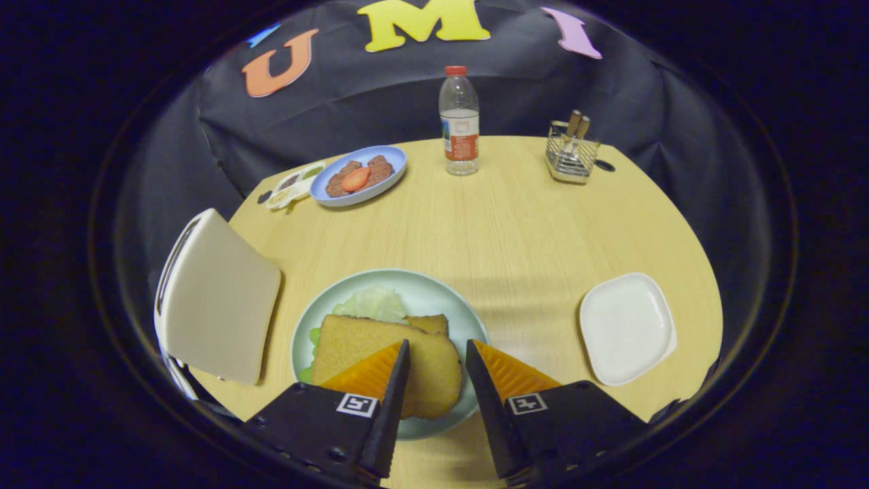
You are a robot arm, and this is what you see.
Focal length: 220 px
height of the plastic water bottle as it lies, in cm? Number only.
19.7
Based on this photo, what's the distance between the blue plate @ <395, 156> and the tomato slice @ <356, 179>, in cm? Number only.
11.2
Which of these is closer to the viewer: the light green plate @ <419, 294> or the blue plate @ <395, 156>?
light green plate
